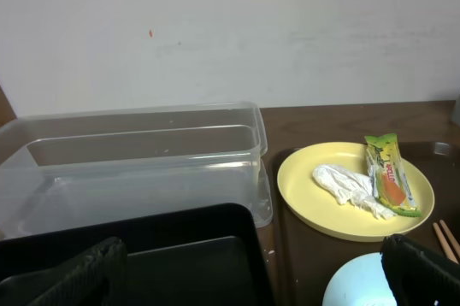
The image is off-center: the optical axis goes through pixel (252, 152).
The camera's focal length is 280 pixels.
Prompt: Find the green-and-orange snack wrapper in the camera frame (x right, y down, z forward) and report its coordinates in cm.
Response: (16.4, 4.8, 32.6)

